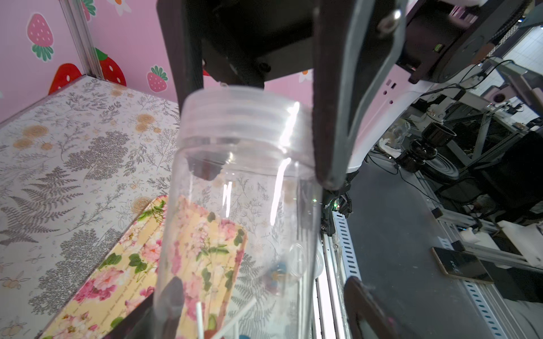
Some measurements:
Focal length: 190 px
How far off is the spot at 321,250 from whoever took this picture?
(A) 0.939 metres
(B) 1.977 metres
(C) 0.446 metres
C
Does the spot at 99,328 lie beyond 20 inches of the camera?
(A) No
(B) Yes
A
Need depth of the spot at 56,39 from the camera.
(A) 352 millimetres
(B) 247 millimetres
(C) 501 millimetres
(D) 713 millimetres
C
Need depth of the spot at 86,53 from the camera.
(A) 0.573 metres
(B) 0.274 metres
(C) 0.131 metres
A
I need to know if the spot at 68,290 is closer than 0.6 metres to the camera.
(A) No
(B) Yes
B
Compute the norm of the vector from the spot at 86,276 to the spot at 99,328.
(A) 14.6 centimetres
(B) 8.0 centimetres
B
